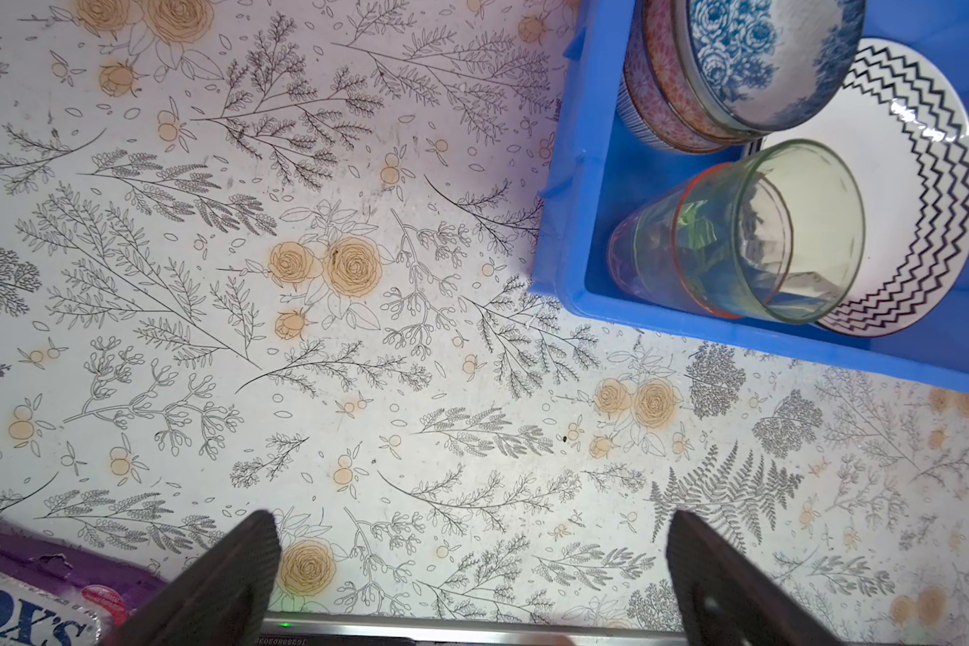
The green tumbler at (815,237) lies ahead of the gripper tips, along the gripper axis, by 149mm.
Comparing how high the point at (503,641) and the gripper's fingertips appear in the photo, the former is lower.
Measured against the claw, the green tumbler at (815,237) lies right.
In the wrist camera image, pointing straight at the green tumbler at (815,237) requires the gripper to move up.
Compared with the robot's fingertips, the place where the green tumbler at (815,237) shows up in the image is higher.
